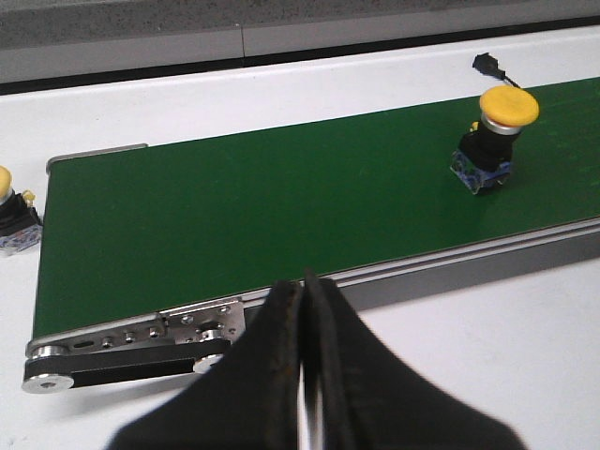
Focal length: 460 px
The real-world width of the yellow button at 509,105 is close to 3.7 centimeters.
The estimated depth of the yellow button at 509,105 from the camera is 31.0 centimeters.
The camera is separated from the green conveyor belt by 33.3 centimeters.
